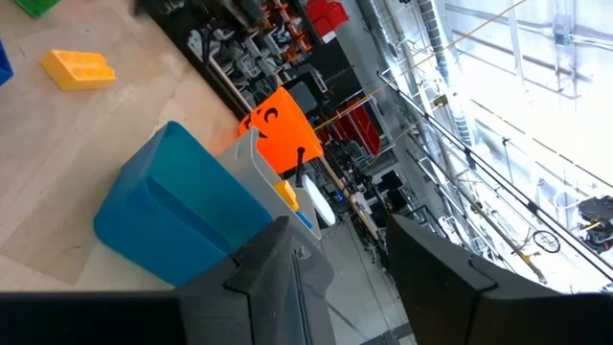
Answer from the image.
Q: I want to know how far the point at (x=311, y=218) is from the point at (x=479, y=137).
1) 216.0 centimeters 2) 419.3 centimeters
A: 2
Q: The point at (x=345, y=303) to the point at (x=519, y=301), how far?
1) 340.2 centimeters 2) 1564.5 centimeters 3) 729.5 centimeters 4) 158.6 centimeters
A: 1
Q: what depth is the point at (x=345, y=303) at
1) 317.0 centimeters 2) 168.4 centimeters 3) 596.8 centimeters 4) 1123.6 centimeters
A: 1
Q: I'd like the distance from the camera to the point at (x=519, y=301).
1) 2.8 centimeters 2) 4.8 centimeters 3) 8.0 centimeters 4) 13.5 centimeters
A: 2
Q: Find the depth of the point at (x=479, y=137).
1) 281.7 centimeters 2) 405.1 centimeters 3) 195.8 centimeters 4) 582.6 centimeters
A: 2
